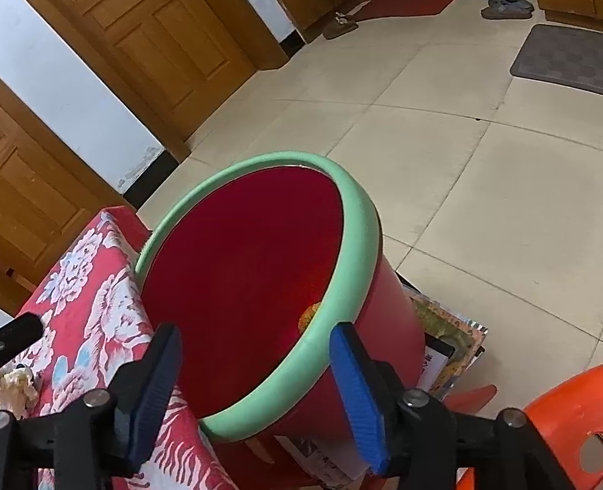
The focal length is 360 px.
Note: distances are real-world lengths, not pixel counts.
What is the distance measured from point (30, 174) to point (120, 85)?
74.0cm

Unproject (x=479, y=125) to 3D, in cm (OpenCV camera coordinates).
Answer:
(55.2, -35.6, 94.3)

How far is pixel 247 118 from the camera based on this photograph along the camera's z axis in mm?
1795

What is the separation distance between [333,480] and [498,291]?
0.514m

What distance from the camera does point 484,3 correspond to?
1391mm

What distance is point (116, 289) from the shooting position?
28.8 cm

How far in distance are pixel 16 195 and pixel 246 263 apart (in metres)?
1.965

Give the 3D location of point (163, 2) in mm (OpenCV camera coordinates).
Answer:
(-788, -1482, 1664)

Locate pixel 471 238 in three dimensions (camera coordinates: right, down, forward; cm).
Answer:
(39.7, -1.4, 75.8)

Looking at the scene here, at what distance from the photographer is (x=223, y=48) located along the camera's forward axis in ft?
6.673

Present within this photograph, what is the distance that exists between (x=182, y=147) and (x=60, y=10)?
1060mm

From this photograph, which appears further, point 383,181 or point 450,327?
point 383,181

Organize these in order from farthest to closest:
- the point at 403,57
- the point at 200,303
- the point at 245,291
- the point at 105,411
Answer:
the point at 403,57 → the point at 245,291 → the point at 200,303 → the point at 105,411

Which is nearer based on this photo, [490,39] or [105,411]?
[105,411]

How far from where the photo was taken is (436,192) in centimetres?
89.2

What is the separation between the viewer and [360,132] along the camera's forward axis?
1216 millimetres

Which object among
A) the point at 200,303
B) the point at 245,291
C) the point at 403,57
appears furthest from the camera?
the point at 403,57

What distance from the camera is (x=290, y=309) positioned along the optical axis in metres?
0.468

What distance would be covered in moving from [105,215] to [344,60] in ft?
5.312

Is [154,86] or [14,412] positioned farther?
[154,86]

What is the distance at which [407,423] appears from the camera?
7.5 centimetres

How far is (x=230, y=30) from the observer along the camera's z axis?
1998 mm

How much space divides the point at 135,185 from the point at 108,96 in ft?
1.692
